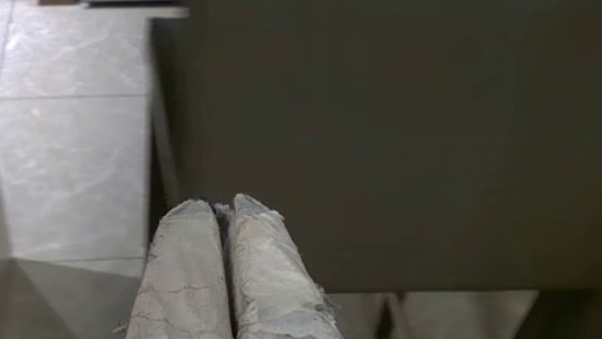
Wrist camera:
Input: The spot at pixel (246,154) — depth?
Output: Roughly 45.9 cm
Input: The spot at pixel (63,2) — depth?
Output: Roughly 218.8 cm
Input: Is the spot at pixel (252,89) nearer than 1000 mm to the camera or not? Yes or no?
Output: Yes
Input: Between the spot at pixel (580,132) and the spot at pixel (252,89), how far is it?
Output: Roughly 22.0 cm
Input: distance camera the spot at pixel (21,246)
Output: Roughly 129.7 cm
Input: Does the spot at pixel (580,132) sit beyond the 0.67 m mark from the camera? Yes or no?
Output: No
